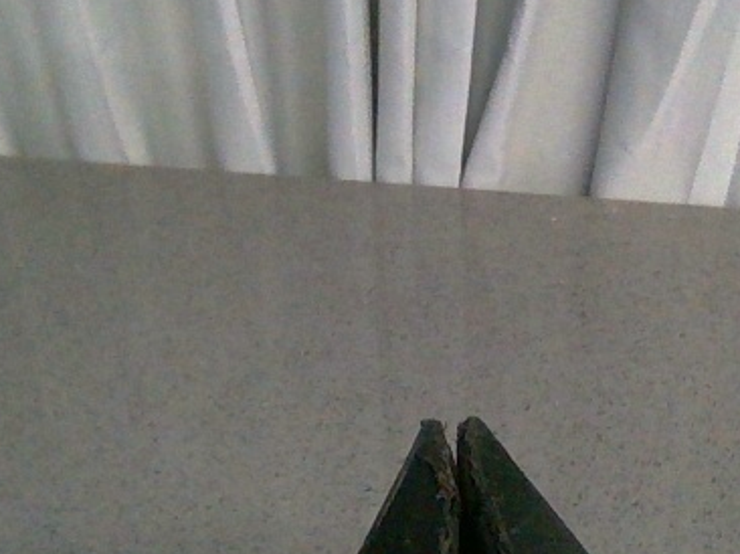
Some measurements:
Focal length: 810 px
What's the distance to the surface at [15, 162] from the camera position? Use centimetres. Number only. 73.4
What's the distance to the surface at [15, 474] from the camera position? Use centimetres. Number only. 40.9
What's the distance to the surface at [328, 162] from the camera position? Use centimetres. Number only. 68.7
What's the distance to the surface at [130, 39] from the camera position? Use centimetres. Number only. 66.9
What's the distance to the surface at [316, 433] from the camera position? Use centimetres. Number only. 42.4
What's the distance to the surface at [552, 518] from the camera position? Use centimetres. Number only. 8.0
